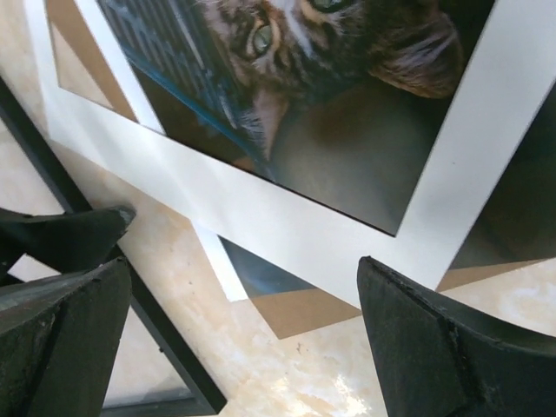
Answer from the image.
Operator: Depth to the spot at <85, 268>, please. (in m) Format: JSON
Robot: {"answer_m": 0.283}
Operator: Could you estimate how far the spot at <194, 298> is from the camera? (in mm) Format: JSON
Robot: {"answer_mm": 287}
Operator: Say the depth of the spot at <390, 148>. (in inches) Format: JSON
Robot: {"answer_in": 6.3}
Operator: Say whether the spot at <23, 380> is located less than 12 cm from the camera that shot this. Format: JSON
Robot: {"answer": true}
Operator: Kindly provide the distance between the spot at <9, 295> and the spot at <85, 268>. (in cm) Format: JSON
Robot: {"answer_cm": 10.3}
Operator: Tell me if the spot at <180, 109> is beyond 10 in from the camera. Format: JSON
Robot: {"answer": false}
